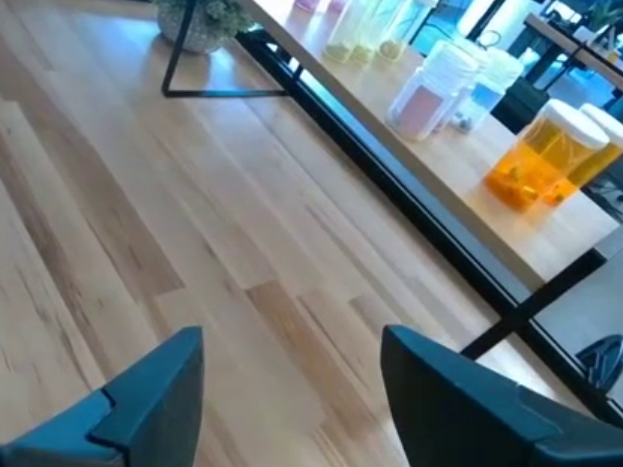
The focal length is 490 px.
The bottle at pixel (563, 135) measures 4.2 cm across.
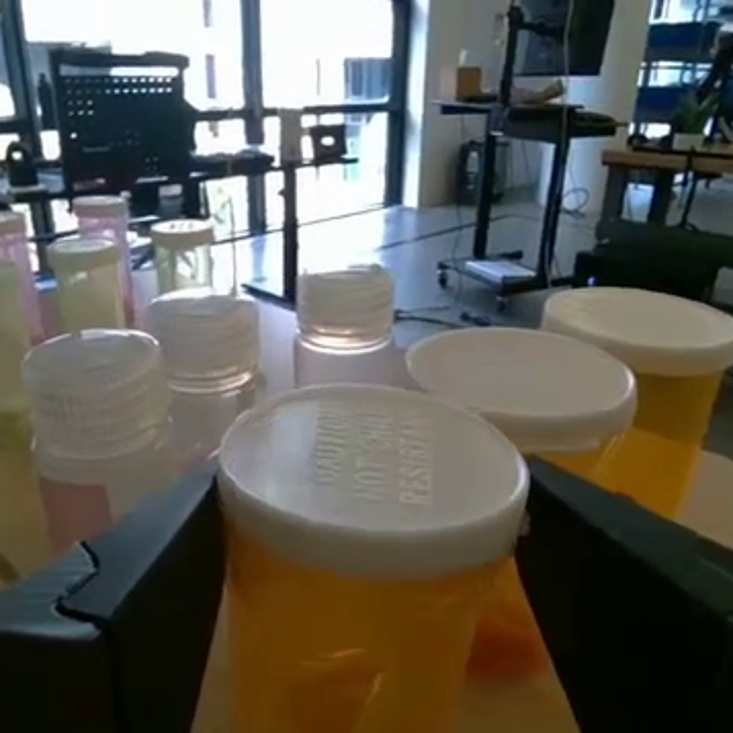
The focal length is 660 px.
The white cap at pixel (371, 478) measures 4.2 cm across.
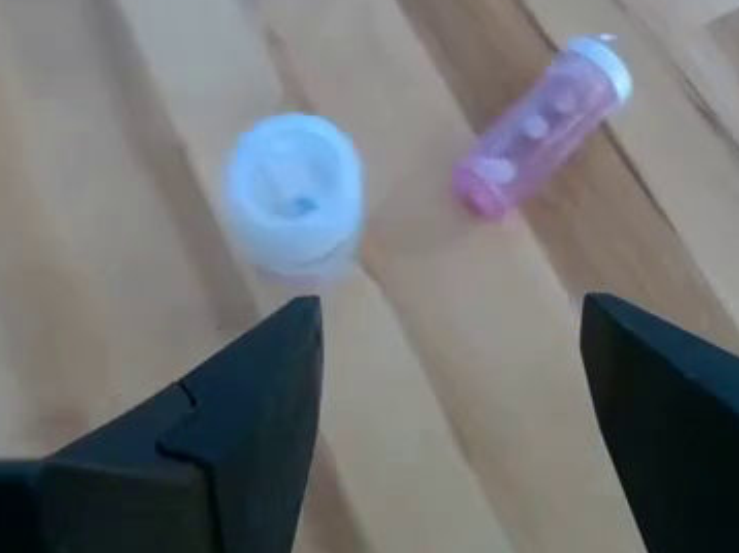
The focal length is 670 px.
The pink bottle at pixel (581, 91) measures 2.3 cm across.
